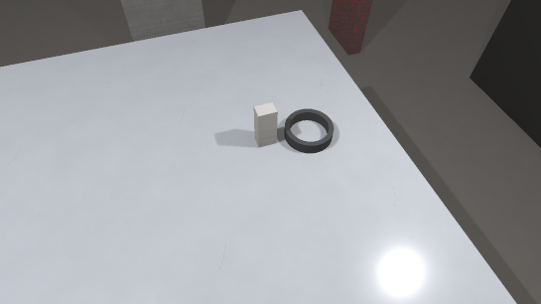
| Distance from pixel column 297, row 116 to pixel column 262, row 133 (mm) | 96mm |
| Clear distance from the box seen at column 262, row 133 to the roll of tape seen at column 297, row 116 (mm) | 20mm |
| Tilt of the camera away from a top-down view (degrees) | 38° |
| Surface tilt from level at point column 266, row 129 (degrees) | 90° |
